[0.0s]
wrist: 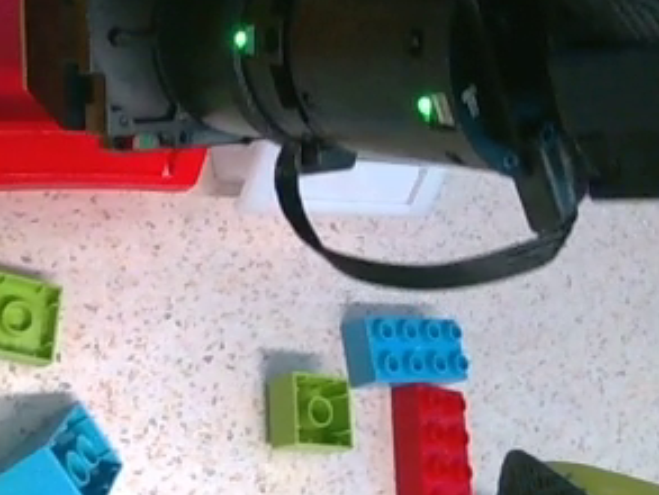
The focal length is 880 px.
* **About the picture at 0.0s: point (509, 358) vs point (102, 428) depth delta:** 7 inches
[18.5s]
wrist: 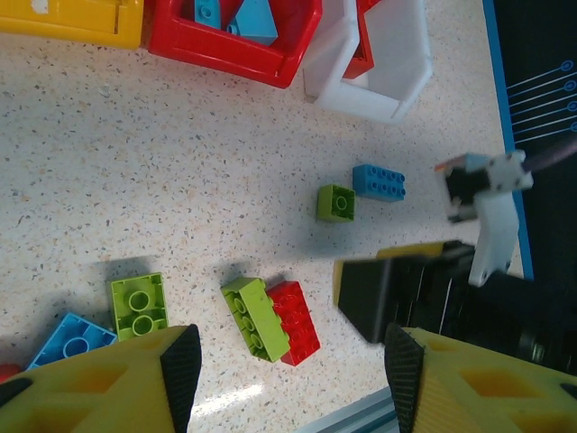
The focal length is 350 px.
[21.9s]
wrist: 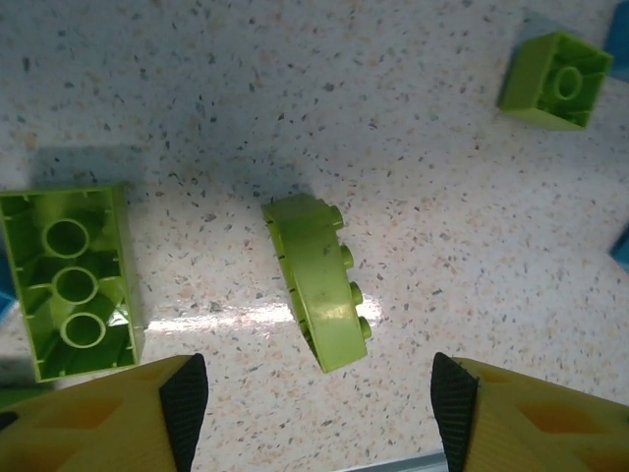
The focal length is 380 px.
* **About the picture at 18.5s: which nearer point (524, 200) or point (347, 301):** Point (347, 301)
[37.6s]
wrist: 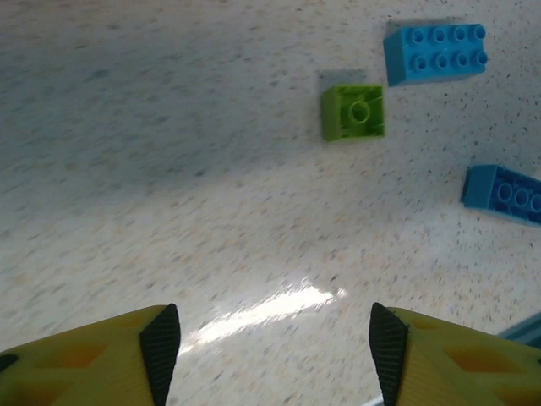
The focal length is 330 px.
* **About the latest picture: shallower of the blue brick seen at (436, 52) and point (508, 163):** The blue brick seen at (436, 52)
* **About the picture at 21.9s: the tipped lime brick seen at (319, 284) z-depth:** 5 inches
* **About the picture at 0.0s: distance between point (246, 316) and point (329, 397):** 2 inches
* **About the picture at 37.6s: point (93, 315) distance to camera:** 7 inches
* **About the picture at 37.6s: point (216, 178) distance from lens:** 8 inches
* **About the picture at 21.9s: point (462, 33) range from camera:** 6 inches
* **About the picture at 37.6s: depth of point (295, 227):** 8 inches
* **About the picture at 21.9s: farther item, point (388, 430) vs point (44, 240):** Point (388, 430)
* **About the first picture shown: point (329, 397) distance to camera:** 16 inches
